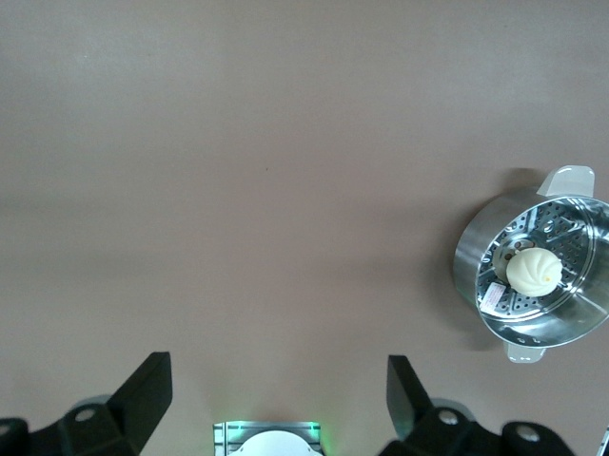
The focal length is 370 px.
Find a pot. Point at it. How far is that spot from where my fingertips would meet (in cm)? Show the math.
Where the fingertips would meet: pixel (282, 363), depth ≈ 16.4 cm
Pot: pixel (557, 218), depth ≈ 57.7 cm
Forward = object depth − fingertip depth = 57.7 − 16.4 = 41.3 cm
Right of the fingertips ≈ 40.6 cm
Down from the fingertips ≈ -7.8 cm
Total distance = √(forward² + right² + down²) = √(41.3² + 40.6² + (-7.8)²) = 58.4 cm
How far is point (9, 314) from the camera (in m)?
0.579
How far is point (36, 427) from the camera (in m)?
0.642
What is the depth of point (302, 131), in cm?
51.9
